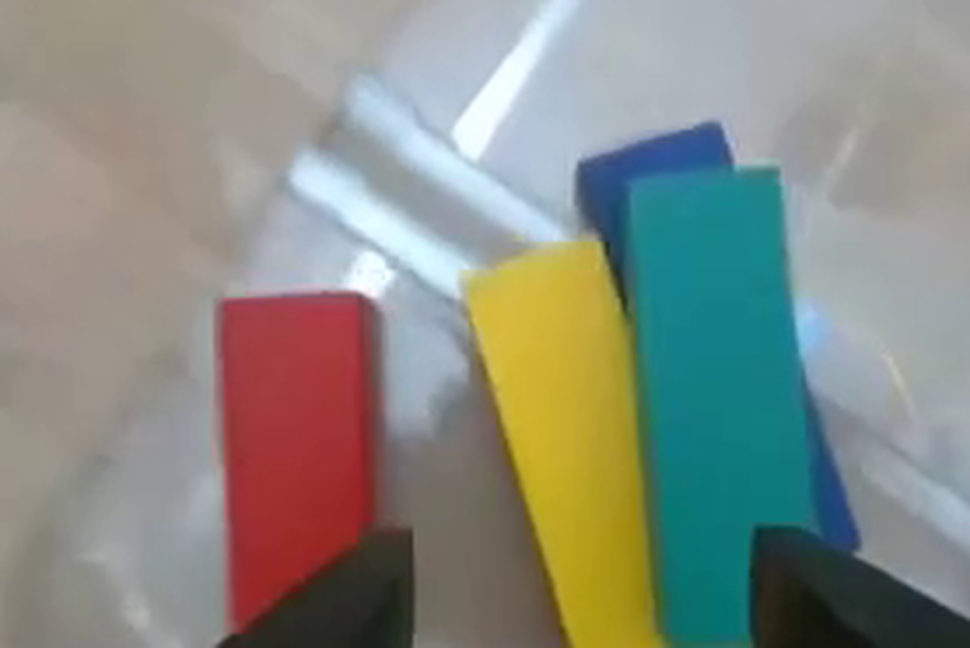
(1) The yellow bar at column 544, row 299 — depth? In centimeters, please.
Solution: Around 19.0 centimeters.
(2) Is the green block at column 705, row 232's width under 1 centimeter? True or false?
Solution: false
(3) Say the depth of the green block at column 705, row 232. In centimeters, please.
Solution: Estimated at 18.2 centimeters.
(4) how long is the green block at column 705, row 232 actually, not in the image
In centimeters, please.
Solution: Best guess, 7.5 centimeters.
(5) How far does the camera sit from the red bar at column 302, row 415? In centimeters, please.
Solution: Depth: 18.8 centimeters.
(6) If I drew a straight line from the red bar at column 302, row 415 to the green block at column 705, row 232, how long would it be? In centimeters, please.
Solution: Roughly 7.2 centimeters.
